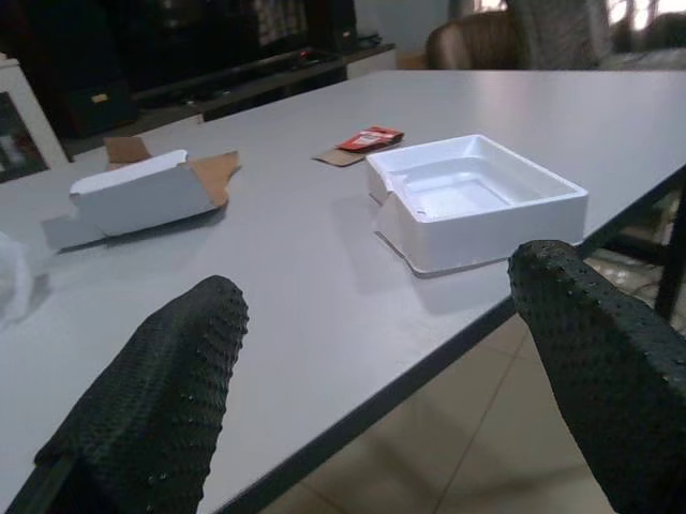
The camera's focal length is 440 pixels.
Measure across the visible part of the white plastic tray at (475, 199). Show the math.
True size ≈ 13.5 cm
Edge pixels: (377, 218), (569, 182)
Size in pixels = √((569 − 377)² + (218 − 182)²) = 195 px
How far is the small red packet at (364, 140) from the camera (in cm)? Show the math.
True size ≈ 7.8 cm
Edge pixels: (338, 148), (399, 130)
Size in pixels = √((399 − 338)² + (148 − 130)²) = 64 px
Distance = focal length × true size / size in pixels = 440 × 7.8 / 64 = 53.6 cm
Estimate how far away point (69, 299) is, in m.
0.321
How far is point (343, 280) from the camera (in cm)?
29.4
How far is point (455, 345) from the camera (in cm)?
23.3
